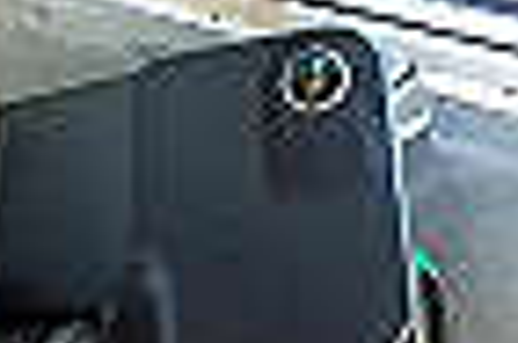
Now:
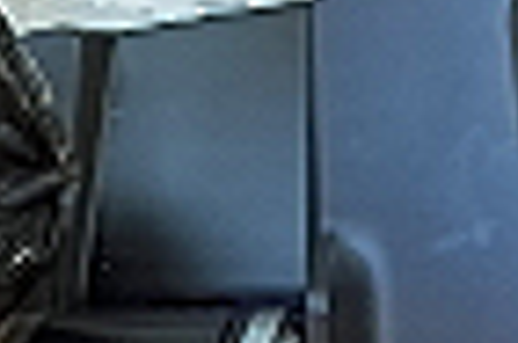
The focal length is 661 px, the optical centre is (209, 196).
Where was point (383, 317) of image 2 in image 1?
[168, 324]
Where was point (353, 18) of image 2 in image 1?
[161, 92]
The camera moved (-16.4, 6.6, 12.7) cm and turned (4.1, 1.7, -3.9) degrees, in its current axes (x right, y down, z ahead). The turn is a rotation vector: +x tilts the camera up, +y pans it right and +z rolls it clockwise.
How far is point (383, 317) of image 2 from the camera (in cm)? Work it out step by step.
Match in image 1: (168, 324)
Lens distortion: small
Without the rotation = (168, 324) rotated by (-4.1, -1.7, 3.9) degrees = (137, 370)
Disparity in x = 137 − 383 = -246 px
Pixels from centre = 137 − 209 = -72 px
Depth = (focal length × move right − pixels from centre × move ahead) ÷ disparity = (661 × (-16.4) − (-72) × 12.7) ÷ (-246) = (-10840.4 − (-914.4)) ÷ (-246) = -9926 ÷ (-246) = 40.3 cm
